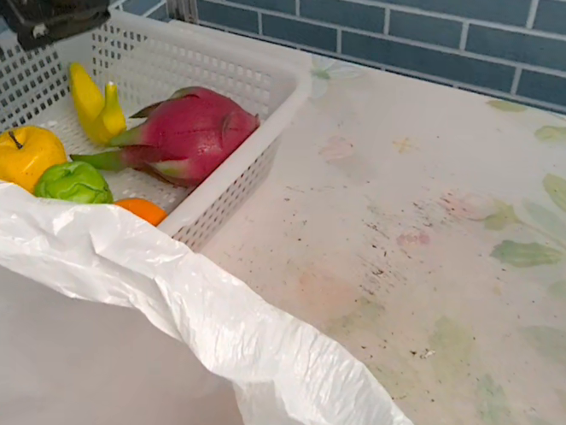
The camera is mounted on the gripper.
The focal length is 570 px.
What distance is the spot at pixel x=469, y=87 from the camera at? Answer: approx. 75.2 cm
What's the distance to the spot at pixel x=96, y=97 from the camera position? Answer: approx. 59.2 cm
How far does the spot at pixel x=455, y=376 lie from the point of view of this shot? Answer: approx. 44.5 cm
I wonder if the spot at pixel x=288, y=61 is further away from the camera than the spot at pixel x=398, y=109. Write 1 for yes and 0 for no. Answer: 0
If you measured straight from the spot at pixel x=323, y=78 to the spot at pixel x=398, y=109 with a ruler, what would you get? Answer: approx. 9.9 cm
the spot at pixel x=335, y=105 further than 92 cm from cam
Write 1 for yes and 0 for no. Answer: 0
Please give distance of the spot at pixel x=469, y=87 from the spot at pixel x=288, y=61. Answer: approx. 31.3 cm
Where along the depth axis is the spot at pixel x=323, y=78, counting from the camera? Answer: approx. 70.3 cm
